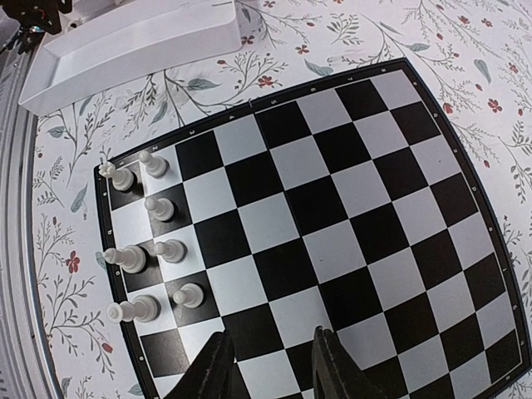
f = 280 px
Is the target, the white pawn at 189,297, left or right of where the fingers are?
left
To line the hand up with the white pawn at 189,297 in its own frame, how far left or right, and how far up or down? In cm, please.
4.8 cm to the left and 3.6 cm down
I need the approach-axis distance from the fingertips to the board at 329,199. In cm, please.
about 9.8 cm
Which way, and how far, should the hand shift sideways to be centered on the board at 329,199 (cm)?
3.9 cm to the right
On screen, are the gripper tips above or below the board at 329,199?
below
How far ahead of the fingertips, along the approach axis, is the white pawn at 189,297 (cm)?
about 5.8 cm
